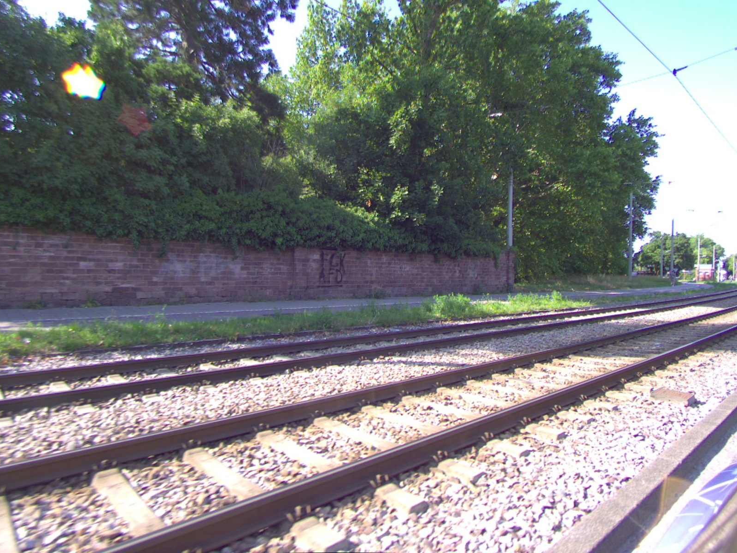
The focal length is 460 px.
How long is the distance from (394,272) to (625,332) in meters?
10.9

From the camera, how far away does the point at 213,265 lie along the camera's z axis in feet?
48.2

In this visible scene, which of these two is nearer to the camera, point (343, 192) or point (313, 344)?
point (313, 344)

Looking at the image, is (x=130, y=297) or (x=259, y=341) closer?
(x=259, y=341)

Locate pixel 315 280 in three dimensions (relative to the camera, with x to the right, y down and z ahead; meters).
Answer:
(-2.03, 0.14, 17.48)

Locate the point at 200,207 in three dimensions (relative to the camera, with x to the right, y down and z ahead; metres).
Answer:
(-5.21, -2.05, 13.85)

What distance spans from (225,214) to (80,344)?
25.8 feet

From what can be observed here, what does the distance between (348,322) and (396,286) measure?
9.60 m

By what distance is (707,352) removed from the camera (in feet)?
28.3

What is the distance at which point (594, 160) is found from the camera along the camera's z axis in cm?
2820

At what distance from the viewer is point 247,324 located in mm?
9808

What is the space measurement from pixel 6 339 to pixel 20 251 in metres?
5.62

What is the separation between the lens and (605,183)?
28.0 metres

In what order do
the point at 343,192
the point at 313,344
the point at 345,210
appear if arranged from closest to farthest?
the point at 313,344 < the point at 345,210 < the point at 343,192

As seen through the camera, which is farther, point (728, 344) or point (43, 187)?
point (43, 187)

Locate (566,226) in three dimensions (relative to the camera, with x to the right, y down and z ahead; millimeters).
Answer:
(14862, -3588, 35407)

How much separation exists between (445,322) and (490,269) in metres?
13.4

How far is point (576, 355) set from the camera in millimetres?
8412

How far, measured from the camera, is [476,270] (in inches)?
965

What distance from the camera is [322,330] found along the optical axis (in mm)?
10325

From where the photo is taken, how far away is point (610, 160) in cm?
2771

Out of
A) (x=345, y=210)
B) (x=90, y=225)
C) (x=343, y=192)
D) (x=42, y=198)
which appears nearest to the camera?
(x=42, y=198)

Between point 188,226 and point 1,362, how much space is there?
7.81m
